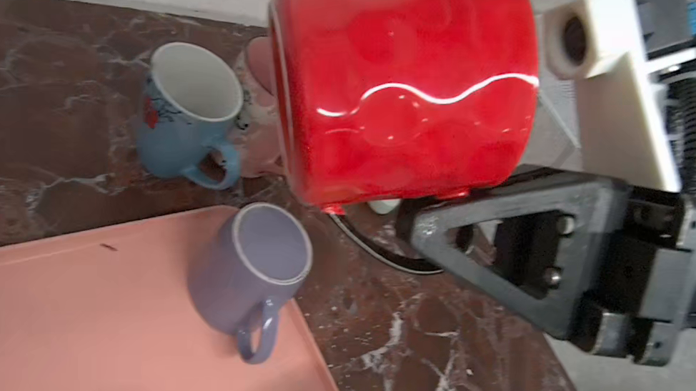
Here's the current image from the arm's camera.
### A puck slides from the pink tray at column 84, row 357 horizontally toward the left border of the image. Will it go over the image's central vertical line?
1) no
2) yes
1)

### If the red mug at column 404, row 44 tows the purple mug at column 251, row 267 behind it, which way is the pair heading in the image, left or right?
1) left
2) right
2)

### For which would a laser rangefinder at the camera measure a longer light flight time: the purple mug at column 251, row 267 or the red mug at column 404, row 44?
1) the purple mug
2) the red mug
1)

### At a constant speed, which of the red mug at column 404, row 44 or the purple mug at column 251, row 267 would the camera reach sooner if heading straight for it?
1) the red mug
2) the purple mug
1)

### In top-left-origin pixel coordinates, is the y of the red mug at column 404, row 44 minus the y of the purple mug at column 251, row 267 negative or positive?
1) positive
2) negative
2)

